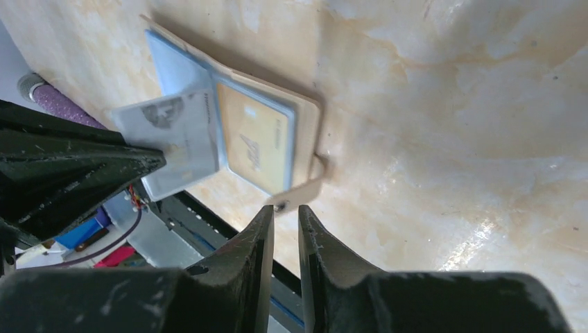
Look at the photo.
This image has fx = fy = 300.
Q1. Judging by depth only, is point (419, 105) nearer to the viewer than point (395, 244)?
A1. yes

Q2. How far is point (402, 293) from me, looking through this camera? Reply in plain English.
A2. It's 3.2 cm away.

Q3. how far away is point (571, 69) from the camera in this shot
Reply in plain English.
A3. Close to 9.6 cm.

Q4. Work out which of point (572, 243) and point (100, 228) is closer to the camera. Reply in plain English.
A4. The closer one is point (572, 243).

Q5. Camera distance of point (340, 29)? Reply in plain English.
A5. Maybe 13.7 cm.

